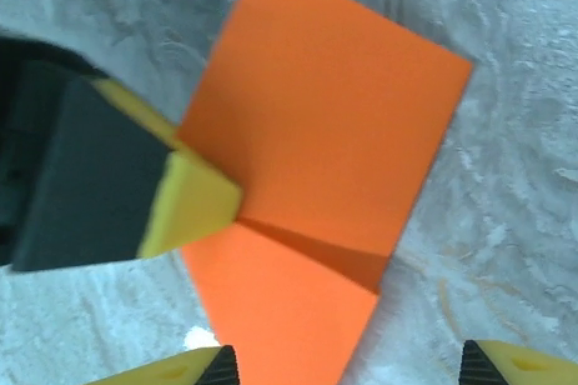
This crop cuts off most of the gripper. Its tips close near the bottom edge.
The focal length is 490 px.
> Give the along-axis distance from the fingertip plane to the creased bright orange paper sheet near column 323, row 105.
around 4.5 inches
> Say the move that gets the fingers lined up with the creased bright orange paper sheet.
left 0.3 inches; up 0.7 inches
